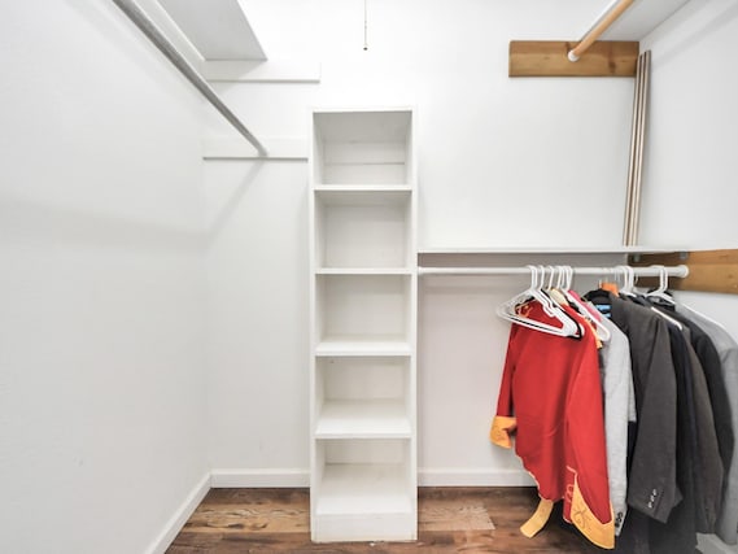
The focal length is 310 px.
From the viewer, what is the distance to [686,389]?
110 centimetres

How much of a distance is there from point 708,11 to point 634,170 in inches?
24.5

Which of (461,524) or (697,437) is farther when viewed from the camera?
(461,524)

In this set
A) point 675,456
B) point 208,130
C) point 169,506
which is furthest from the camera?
point 208,130

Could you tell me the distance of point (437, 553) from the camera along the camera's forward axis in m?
1.33

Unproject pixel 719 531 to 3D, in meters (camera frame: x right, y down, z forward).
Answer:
(1.27, 0.92, 1.17)

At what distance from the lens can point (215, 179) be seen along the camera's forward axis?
64.0 inches

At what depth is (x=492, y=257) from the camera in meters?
1.65

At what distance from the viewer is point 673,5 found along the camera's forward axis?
140 centimetres

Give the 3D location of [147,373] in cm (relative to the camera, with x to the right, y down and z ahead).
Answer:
(-87, 37, 120)

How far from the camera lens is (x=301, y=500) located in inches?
62.7

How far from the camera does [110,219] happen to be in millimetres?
1036

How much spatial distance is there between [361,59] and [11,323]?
171 cm

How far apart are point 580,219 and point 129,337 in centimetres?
211

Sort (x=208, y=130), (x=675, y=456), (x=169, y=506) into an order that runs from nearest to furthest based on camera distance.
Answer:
(x=675, y=456) → (x=169, y=506) → (x=208, y=130)

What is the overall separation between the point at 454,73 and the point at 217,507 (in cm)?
249

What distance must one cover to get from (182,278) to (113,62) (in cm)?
83

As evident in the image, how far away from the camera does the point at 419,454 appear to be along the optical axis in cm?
171

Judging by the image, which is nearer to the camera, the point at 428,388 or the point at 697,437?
the point at 697,437

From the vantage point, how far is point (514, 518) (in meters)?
1.51

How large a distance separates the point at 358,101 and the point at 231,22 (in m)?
0.64

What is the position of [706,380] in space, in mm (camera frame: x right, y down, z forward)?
(1199, 370, 1146)

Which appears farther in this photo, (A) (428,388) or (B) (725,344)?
(A) (428,388)
